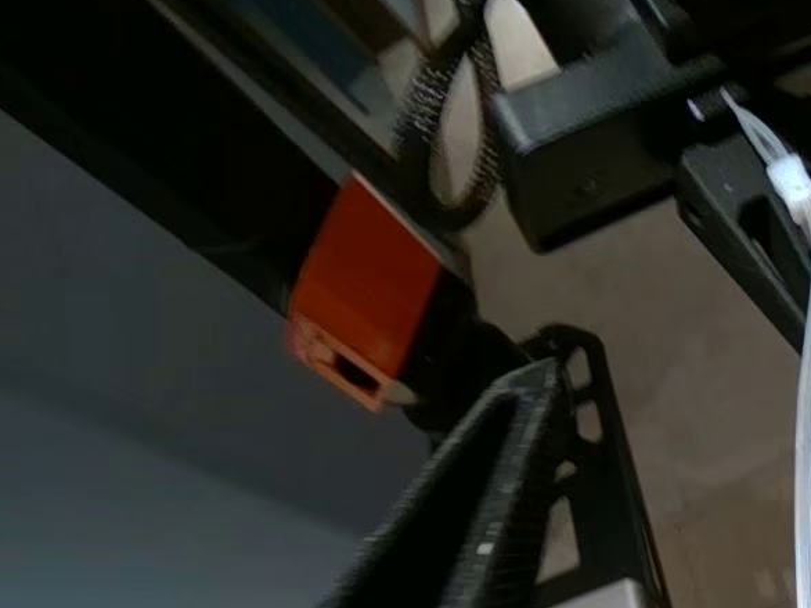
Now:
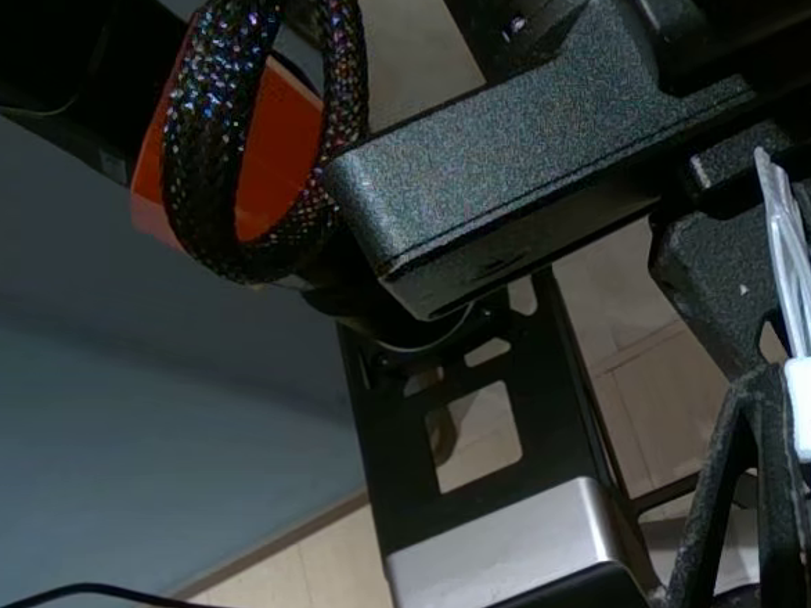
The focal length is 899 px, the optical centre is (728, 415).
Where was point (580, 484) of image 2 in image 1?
[627, 585]
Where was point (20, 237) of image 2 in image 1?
[178, 377]
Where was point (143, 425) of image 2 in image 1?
[250, 552]
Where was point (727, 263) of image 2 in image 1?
moved
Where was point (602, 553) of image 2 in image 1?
out of view
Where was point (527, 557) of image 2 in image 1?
out of view
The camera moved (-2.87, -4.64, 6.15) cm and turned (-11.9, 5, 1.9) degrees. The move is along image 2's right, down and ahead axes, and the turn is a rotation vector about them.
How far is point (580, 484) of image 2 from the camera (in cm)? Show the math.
Match in image 1: (627, 585)
Lens distortion: small
Corrected for the turn = (627, 585) rotated by (11.9, -5, -1.9) degrees = (551, 402)
Parallax in y = 402 - 484 = -82 px
Pixels from centre = 402 - 415 = -13 px
Depth = (focal length × move down - pixels from centre × move ahead) / parallax = (899 × (-4.64) - (-13) × 6.15) / (-82) = (-4171.36 - (-79.95)) / (-82) = -4091.41 / (-82) = 49.9 cm
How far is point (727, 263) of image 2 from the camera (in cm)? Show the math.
Match in image 1: it moved, so can't triangulate
Estimated depth ≈ 14.6 cm
